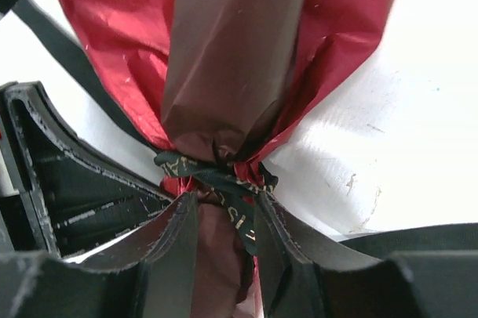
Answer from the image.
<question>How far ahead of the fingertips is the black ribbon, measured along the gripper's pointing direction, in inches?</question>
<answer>0.6 in</answer>
